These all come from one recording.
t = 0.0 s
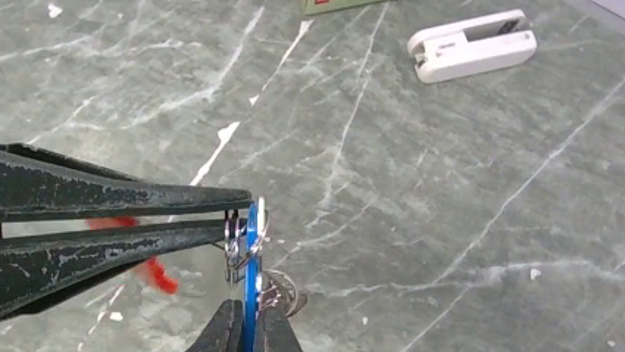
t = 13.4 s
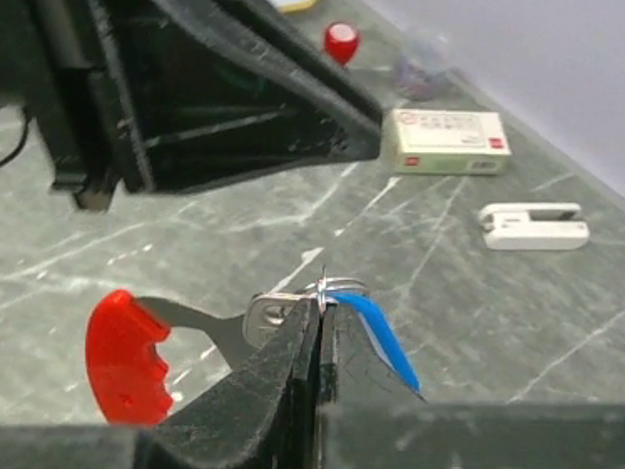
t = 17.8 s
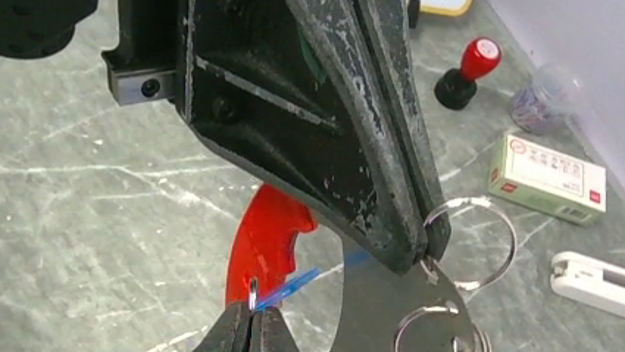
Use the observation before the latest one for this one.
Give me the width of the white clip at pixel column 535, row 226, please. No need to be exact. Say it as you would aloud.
Four centimetres

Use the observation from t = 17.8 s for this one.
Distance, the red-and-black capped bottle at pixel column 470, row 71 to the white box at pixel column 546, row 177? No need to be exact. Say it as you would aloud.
Thirteen centimetres

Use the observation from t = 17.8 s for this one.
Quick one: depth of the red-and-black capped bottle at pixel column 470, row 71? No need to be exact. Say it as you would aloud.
Fifty-eight centimetres

